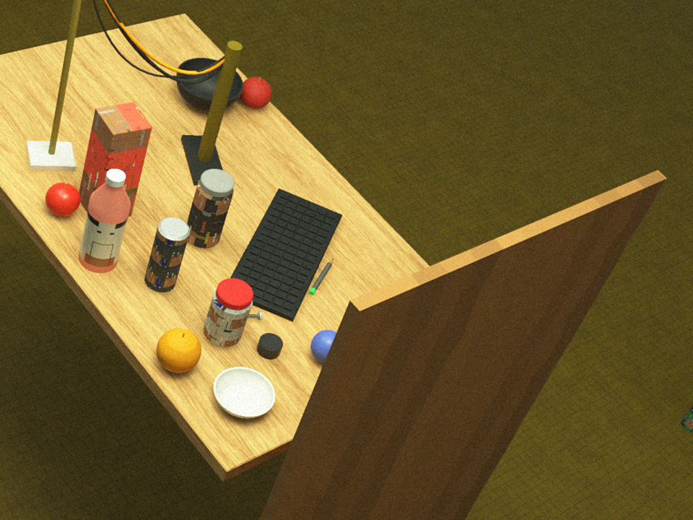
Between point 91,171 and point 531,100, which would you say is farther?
point 531,100

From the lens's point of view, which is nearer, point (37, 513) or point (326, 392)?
point (326, 392)

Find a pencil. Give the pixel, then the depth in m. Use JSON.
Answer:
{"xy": [320, 277], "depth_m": 2.390}

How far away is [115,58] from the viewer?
2680 mm

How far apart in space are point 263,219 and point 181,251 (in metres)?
0.274

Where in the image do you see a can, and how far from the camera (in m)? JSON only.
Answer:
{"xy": [167, 255], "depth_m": 2.202}

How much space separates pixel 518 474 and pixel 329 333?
1312mm

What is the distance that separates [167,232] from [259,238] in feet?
0.855

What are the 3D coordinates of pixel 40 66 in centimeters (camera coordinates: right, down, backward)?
(-59.2, -37.3, -259.8)

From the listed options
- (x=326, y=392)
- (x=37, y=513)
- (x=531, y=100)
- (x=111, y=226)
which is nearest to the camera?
(x=326, y=392)

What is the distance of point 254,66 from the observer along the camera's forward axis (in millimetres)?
4285

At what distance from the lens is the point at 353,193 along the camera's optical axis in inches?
102.11

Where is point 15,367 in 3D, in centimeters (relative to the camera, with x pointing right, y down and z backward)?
(-78.3, 25.5, -318.3)

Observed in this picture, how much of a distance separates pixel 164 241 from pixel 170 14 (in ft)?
7.604

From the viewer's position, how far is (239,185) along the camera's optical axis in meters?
2.516

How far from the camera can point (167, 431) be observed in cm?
317.6

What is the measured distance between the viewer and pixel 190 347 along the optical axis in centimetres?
212.0

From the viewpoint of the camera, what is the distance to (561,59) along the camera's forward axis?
4.830m

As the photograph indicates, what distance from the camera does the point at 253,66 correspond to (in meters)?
4.283
